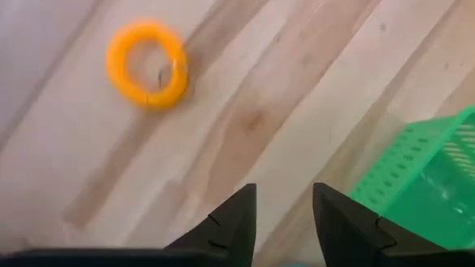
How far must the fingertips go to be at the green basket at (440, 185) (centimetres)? 18.1 centimeters
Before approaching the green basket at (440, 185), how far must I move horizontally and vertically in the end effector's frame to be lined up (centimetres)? right by 14.1 centimeters, then down by 5.1 centimeters
